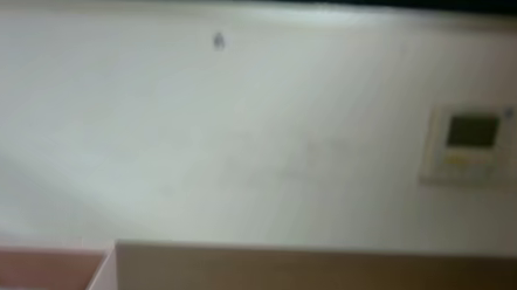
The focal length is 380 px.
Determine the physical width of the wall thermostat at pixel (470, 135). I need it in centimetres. 14.1 centimetres.
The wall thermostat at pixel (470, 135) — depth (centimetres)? 60.8 centimetres.
